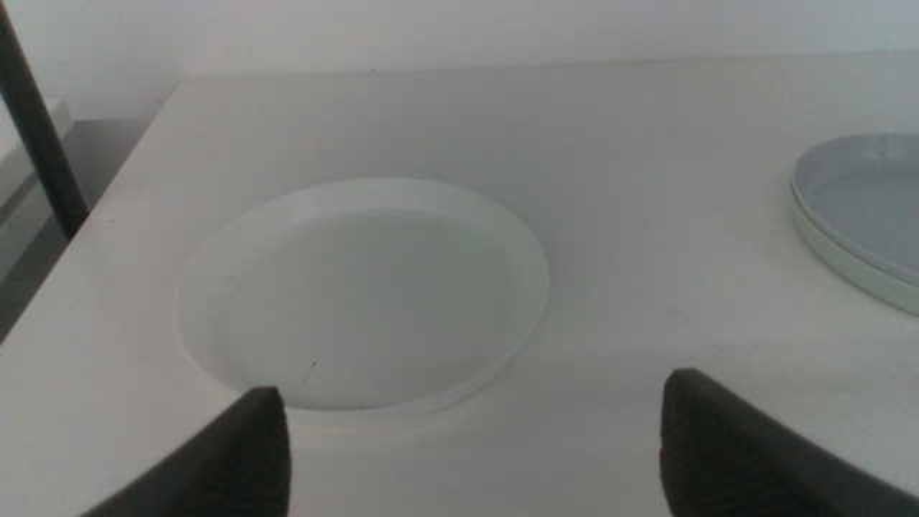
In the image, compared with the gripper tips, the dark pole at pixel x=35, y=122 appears higher.
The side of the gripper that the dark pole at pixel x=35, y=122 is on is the left.
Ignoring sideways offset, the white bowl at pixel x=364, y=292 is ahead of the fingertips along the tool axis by 21.9 cm.
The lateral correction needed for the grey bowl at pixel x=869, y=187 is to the right.
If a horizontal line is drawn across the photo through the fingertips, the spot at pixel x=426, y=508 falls below it.
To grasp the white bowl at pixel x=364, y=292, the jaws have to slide left.
